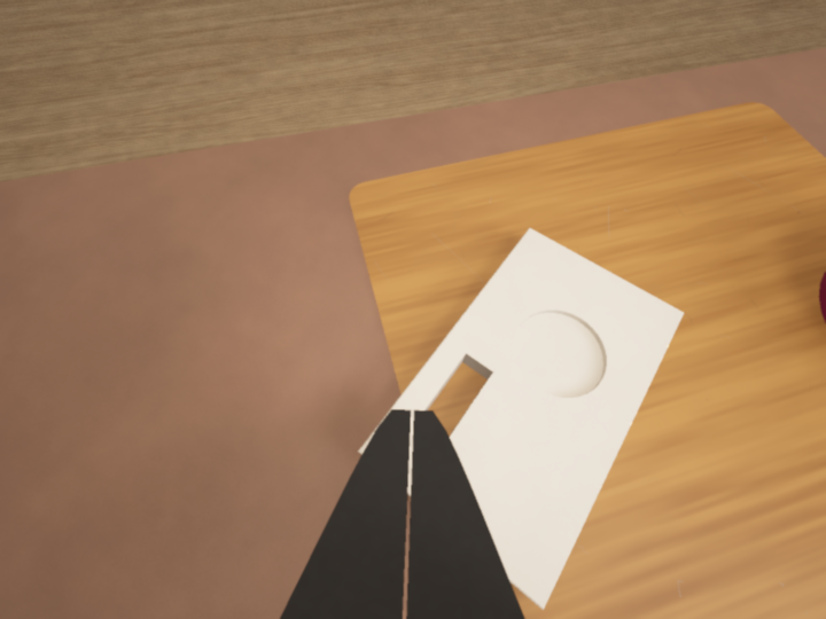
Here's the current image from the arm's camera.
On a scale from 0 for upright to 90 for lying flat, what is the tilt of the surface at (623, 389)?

90 deg.

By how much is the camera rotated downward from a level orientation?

65 deg.

